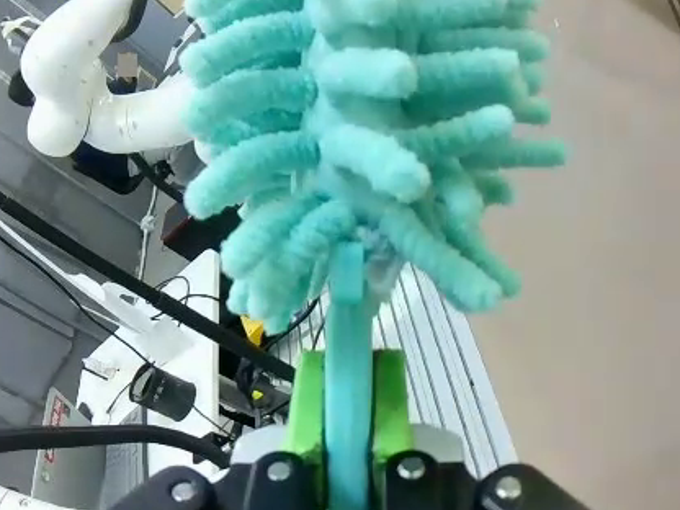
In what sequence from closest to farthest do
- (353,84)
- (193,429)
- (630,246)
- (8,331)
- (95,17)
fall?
1. (353,84)
2. (630,246)
3. (95,17)
4. (193,429)
5. (8,331)

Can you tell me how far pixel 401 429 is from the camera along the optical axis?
0.112 m

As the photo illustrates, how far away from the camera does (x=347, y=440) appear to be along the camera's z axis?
112mm

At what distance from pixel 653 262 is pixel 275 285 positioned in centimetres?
54.0

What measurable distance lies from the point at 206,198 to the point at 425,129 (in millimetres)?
44

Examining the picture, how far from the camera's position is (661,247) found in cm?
54.2

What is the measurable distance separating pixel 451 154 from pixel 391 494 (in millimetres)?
60

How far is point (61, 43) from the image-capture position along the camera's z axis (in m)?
0.837

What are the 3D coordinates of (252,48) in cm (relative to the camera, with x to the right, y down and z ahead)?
(-1.6, -3.8, 10.4)

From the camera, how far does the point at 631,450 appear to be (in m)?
0.465

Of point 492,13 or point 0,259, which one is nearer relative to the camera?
point 492,13

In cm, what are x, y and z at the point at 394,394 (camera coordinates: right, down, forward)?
(1.1, 2.9, 12.0)

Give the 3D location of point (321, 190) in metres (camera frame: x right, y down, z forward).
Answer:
(-0.003, -0.012, 0.108)

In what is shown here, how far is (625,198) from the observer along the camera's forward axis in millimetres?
603

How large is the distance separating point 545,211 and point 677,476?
35.6 centimetres

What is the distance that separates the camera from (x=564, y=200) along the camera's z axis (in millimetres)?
666

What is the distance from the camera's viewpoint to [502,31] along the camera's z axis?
10.5 centimetres

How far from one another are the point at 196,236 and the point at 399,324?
1888 millimetres

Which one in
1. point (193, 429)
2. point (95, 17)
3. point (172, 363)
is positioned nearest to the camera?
point (95, 17)

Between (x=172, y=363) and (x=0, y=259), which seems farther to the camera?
(x=0, y=259)

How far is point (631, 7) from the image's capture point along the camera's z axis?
0.733m

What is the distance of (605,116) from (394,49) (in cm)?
67.6

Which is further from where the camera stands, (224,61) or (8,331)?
(8,331)
